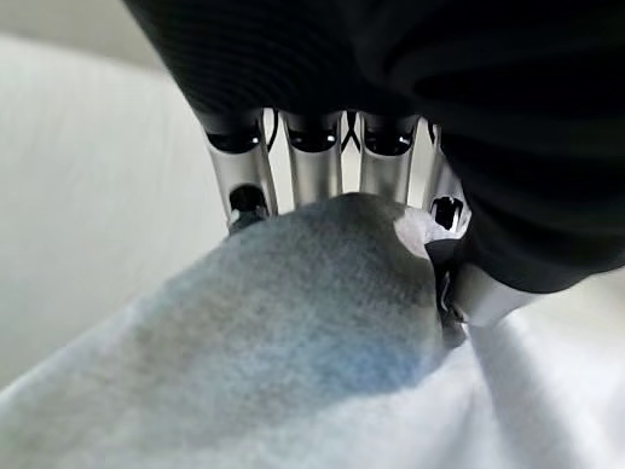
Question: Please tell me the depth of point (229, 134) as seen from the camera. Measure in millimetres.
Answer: The camera is 111 millimetres from point (229, 134).

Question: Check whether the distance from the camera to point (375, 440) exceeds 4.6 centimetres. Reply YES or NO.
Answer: YES.

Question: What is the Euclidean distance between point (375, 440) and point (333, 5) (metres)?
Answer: Somewhere around 0.112 metres.

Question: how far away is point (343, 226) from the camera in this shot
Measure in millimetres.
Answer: Depth: 133 millimetres.

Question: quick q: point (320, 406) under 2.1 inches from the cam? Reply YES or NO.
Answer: NO.

